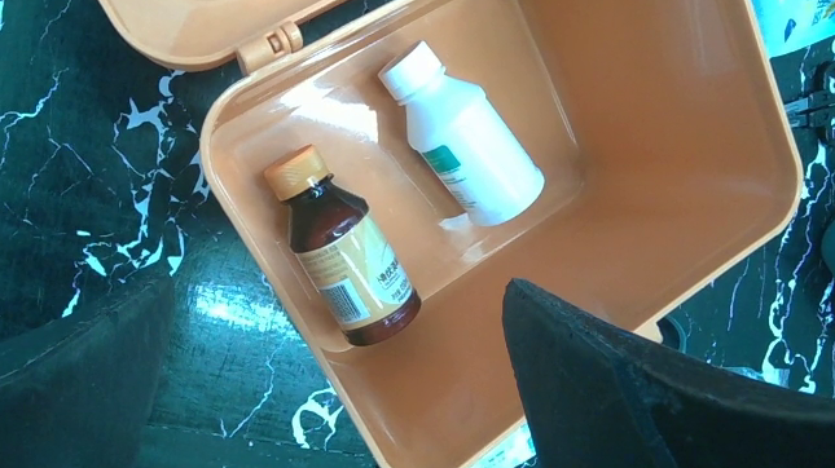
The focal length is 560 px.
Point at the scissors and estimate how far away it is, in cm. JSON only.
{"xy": [813, 111], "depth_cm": 40.1}
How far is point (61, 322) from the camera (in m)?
0.11
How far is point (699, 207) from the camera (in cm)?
26.5
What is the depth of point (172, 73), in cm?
27.6
